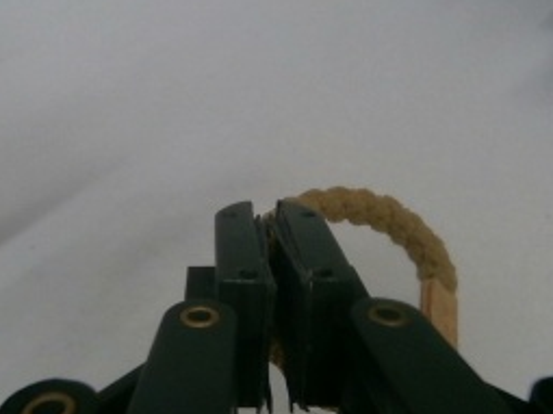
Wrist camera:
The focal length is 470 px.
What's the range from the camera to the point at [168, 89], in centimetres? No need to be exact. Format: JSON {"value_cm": 20}
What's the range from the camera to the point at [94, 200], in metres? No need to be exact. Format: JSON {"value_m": 0.17}
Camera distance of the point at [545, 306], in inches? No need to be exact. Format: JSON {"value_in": 8}
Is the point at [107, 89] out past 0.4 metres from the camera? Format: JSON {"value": false}
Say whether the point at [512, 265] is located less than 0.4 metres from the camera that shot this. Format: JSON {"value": true}
